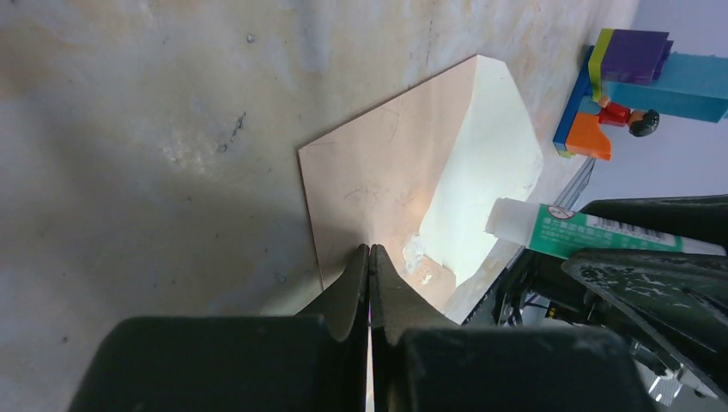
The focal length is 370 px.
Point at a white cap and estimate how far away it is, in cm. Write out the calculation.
Pixel: (514, 214)
Opposite edges: (490, 213), (533, 225)
Apparent span = √((533 - 490)² + (225 - 213)²) = 45 px
Physical span ≈ 1.7 cm
Distance from the camera = focal length × physical span / apparent span = 370 × 1.7 / 45 = 14.0 cm
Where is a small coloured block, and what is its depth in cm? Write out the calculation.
Pixel: (605, 36)
Opposite edges: (592, 97), (604, 28)
Apparent span = √((604 - 592)² + (97 - 28)²) = 70 px
Physical span ≈ 6.1 cm
Distance from the camera = focal length × physical span / apparent span = 370 × 6.1 / 70 = 32.2 cm
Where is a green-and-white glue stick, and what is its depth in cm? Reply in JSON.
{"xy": [555, 231], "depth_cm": 14.2}
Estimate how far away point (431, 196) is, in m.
0.183
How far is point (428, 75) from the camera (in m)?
0.148
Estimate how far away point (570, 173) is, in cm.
50.2
